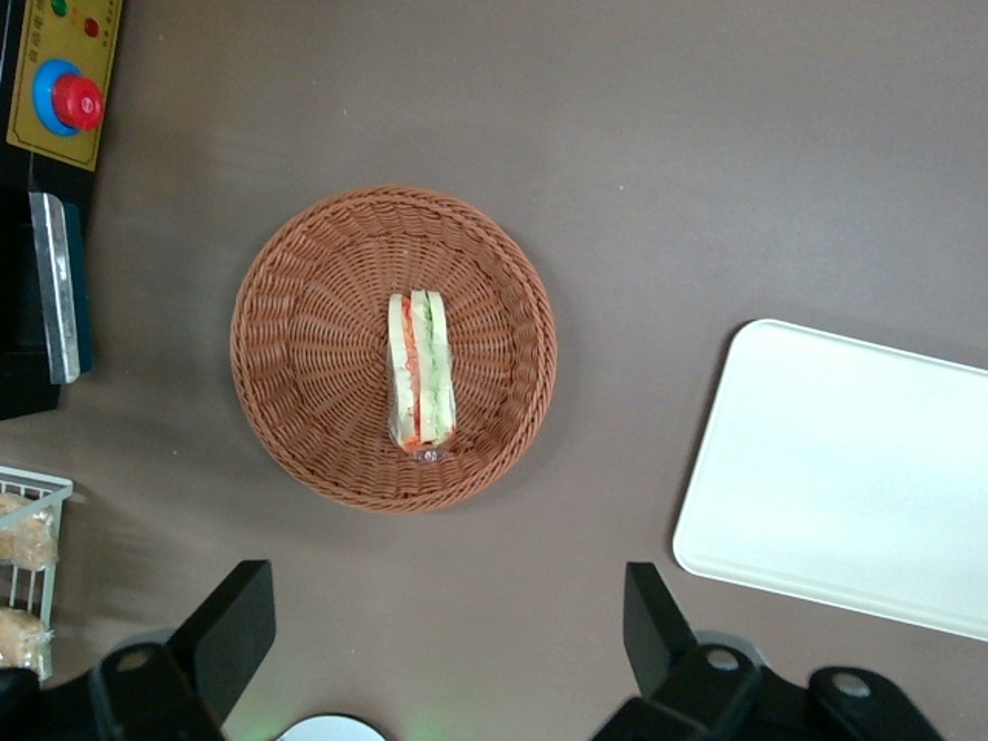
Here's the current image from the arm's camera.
Teleop question: on the wrist feed, do I drive up or down to aim at the basket at column 311, row 315? Answer in a sentence.
The answer is up.
How far is the basket at column 311, row 315 in front of your fingers, counting only the direction they point? No need to be exact. Tell me briefly.
Something like 42 centimeters.
Checking alignment with the basket at column 311, row 315: does the arm go left or right? Tell me briefly.
Left for the basket at column 311, row 315.
